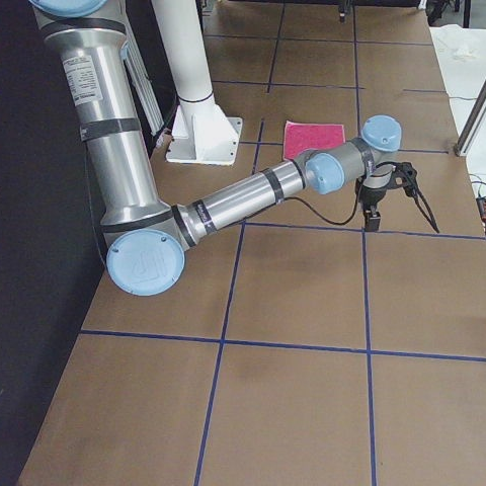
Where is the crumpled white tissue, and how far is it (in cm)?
(460, 54), 204.0 cm
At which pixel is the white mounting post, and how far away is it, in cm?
(201, 133), 136.0 cm
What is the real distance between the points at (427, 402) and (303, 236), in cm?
59.1
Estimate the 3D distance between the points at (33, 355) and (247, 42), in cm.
169.3
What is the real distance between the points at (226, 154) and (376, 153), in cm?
83.0
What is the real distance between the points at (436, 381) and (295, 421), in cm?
37.8
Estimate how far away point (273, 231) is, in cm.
123.3
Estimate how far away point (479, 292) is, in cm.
111.2
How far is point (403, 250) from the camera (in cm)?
119.6
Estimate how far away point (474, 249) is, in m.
1.197
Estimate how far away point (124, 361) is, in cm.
99.3
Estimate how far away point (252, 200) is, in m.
0.797
